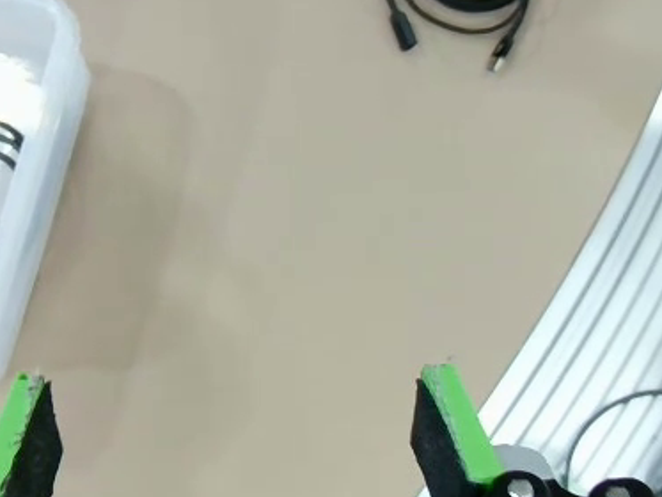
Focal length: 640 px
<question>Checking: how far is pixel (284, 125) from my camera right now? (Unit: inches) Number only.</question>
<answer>20.6</answer>
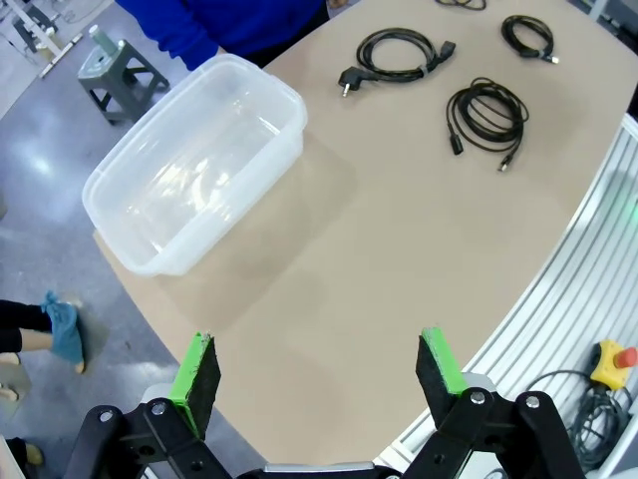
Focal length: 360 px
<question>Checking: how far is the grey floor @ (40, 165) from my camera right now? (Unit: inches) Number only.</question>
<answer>72.5</answer>
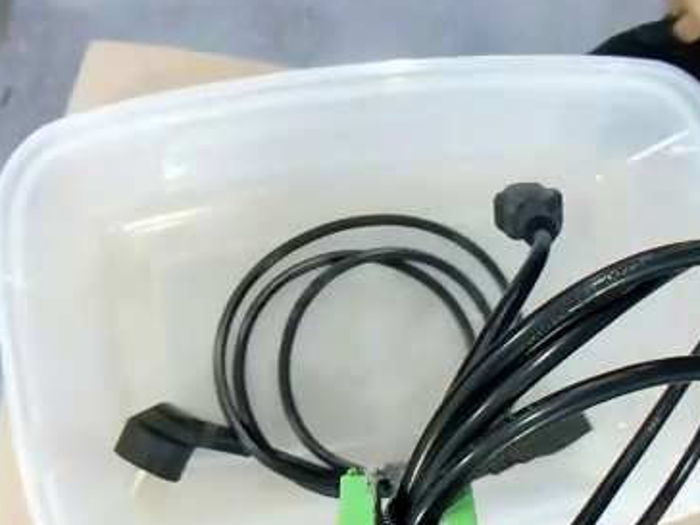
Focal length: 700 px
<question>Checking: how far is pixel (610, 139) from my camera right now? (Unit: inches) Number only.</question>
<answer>13.9</answer>
